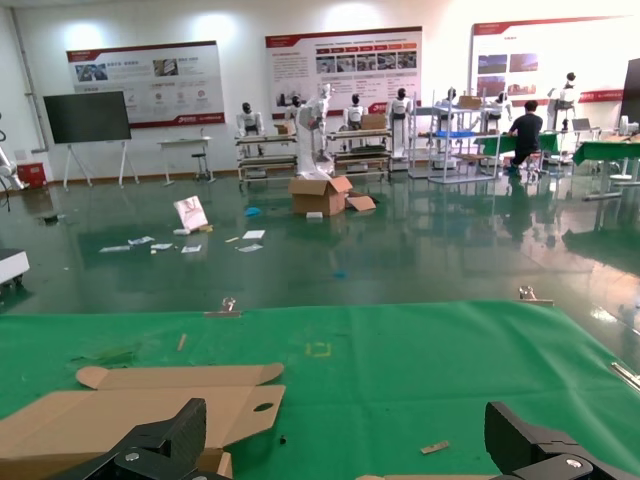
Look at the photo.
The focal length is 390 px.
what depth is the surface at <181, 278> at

3.03 metres

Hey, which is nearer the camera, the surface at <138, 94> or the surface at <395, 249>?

the surface at <395, 249>

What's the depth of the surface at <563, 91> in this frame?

5.63 metres

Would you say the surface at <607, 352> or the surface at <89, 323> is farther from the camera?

the surface at <89, 323>

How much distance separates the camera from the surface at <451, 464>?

0.41 metres

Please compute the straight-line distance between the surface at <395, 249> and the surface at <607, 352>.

2.90 metres

